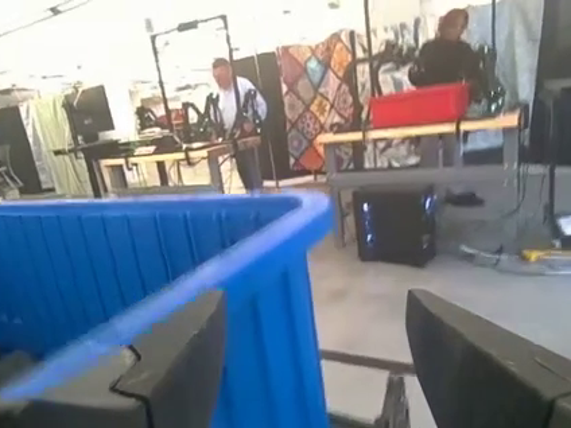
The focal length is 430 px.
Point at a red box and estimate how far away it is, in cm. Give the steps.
Position in the image: (432, 105)
Edge pixels: (370, 111), (468, 101)
Apparent size = √((468 − 370)² + (111 − 101)²) = 99 px
True size ≈ 60.3 cm
Depth = focal length × true size ÷ apparent size = 430 × 60.3 ÷ 99 = 261.9 cm
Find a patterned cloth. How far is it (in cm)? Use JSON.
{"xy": [313, 65], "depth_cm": 382.6}
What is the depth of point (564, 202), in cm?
343.2
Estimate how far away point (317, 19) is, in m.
3.748
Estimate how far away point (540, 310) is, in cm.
203.8
